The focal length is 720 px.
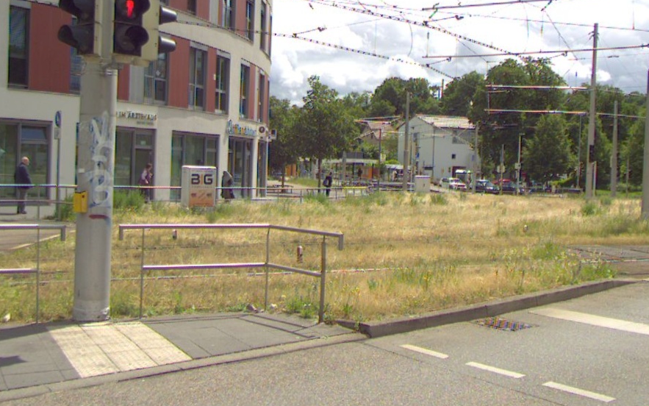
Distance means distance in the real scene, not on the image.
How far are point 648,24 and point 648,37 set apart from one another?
0.37m

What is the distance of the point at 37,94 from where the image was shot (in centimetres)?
2446

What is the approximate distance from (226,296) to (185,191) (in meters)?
13.9

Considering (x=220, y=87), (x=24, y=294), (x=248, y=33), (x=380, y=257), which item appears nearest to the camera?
(x=24, y=294)

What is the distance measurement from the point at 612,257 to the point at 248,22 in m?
29.2

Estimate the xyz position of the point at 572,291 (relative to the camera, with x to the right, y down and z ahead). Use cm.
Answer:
(308, 106, 937)

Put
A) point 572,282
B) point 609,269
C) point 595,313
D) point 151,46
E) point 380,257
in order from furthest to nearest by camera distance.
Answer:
point 380,257 > point 609,269 > point 572,282 > point 595,313 > point 151,46

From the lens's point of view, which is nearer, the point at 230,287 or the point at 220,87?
the point at 230,287

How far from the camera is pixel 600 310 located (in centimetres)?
833

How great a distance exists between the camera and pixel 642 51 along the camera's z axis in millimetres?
22194

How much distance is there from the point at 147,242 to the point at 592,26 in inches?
1579

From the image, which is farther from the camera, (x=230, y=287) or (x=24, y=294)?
(x=230, y=287)

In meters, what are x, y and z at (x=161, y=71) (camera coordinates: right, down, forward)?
(-7.01, -5.37, 30.28)

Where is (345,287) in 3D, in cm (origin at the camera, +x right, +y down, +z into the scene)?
(21, 94, 844)

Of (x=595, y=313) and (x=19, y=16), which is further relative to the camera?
(x=19, y=16)

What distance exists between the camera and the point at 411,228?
56.9 ft

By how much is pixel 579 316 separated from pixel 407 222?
1160cm

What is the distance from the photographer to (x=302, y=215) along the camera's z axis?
19052mm

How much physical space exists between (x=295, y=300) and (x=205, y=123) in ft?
87.6

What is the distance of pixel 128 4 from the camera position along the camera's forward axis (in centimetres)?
592

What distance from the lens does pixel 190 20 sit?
31599mm

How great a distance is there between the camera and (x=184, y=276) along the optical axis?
381 inches

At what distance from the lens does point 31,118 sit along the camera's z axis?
24417 mm
